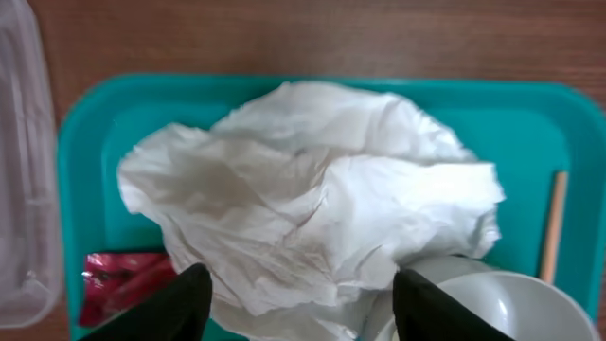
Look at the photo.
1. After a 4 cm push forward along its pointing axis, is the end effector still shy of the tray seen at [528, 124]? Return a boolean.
true
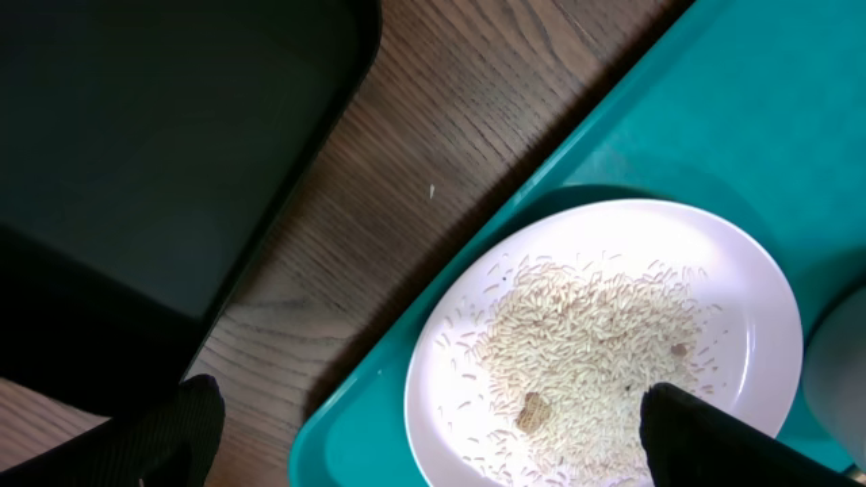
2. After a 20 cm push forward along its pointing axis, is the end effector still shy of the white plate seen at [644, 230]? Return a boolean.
false
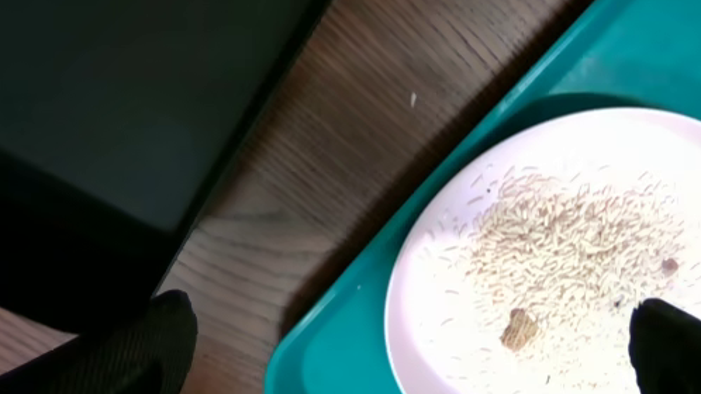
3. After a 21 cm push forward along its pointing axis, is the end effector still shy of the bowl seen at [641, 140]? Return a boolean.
false
